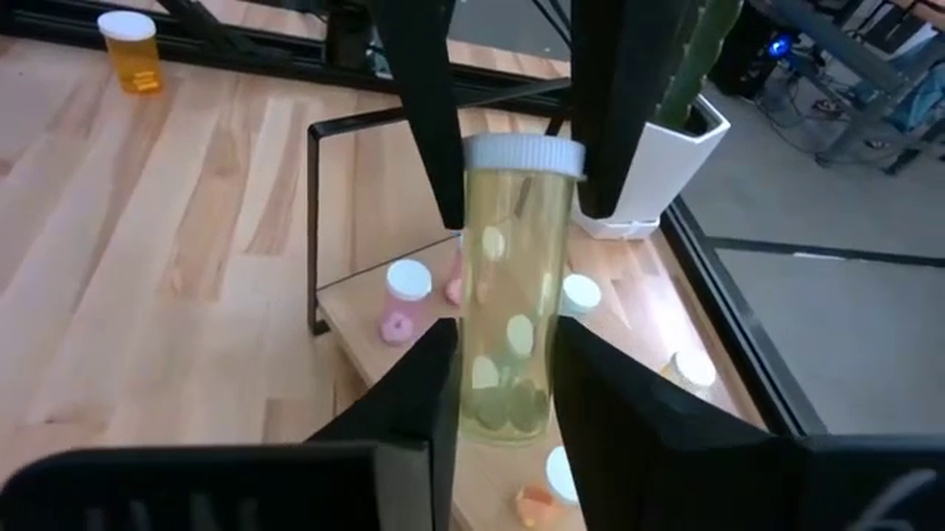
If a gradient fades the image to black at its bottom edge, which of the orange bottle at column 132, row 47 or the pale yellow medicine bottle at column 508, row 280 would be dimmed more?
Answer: the pale yellow medicine bottle
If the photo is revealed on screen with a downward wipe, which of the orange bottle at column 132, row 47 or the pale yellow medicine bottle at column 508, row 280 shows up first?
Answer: the orange bottle
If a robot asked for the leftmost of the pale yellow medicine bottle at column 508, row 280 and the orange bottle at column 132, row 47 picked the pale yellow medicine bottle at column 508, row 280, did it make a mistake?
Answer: yes
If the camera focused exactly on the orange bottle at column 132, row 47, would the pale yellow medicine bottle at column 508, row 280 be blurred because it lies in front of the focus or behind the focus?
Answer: in front of the focus
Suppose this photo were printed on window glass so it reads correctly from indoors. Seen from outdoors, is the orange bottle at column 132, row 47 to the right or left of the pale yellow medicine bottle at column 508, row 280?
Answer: right
